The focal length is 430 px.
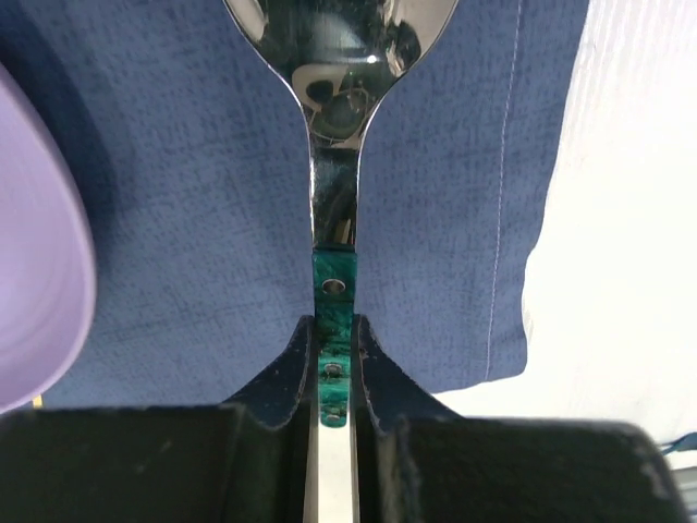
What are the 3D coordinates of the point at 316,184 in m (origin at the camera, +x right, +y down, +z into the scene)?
(-0.008, -0.020, 0.105)

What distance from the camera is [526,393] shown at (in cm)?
24.8

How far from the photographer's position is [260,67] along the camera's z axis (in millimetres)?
122

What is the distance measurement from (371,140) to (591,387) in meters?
0.21

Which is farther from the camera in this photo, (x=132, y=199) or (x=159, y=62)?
(x=132, y=199)

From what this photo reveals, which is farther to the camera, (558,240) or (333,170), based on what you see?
(558,240)

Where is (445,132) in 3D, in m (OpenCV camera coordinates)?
(0.032, -0.044, 0.140)

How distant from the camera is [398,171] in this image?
5.78 inches

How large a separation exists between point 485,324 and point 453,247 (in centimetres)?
5.0

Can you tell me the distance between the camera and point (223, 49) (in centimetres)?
11.8

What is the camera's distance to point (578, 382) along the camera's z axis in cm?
24.7

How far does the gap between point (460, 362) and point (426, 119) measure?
127 mm

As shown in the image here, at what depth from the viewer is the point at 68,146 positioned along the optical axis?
0.425ft

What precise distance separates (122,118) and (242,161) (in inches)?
1.45

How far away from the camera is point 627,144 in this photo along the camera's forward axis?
0.15 metres

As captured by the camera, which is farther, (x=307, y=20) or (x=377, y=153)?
(x=377, y=153)

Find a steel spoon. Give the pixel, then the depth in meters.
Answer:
[335,65], 0.087 meters

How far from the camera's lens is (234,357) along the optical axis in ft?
0.65

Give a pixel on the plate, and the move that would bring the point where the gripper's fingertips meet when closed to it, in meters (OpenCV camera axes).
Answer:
(33, 305), offset (-0.115, -0.005, 0.010)
